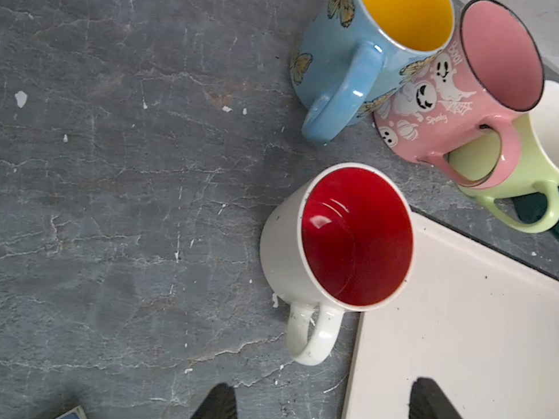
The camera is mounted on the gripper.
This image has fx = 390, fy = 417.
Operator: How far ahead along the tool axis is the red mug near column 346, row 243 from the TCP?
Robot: Counting only the direction the gripper points, the red mug near column 346, row 243 is ahead of the jaw tips by 0.193 m.
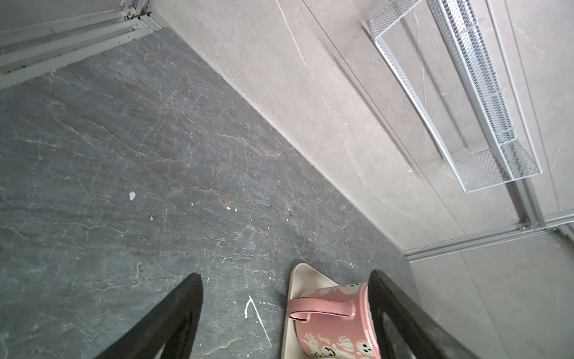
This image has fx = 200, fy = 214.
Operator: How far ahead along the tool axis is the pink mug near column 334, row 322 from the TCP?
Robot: Counting only the direction the gripper points, the pink mug near column 334, row 322 is ahead of the jaw tips by 0.096 m.
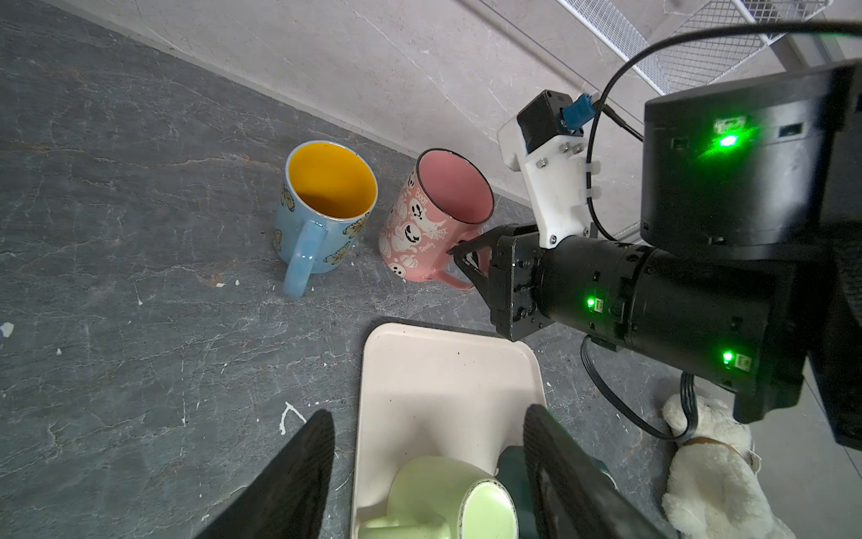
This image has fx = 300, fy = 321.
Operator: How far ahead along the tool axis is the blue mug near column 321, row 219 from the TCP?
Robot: Counting only the direction the gripper points, the blue mug near column 321, row 219 is ahead of the jaw tips by 0.184 m.
